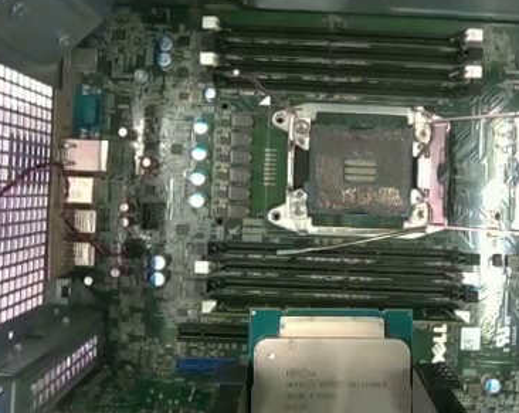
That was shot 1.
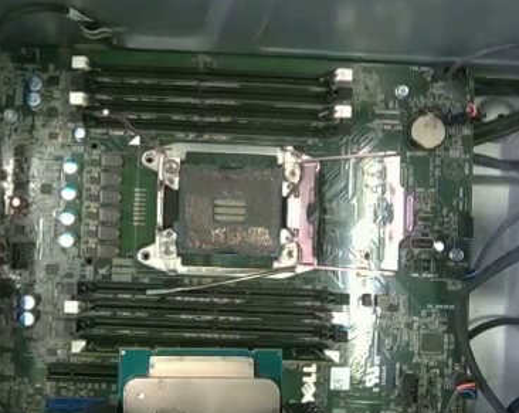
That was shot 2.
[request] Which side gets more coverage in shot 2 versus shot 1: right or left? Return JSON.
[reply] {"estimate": "right"}
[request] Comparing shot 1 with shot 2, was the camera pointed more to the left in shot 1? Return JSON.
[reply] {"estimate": "yes"}
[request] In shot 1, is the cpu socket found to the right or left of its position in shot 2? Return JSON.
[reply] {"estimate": "right"}
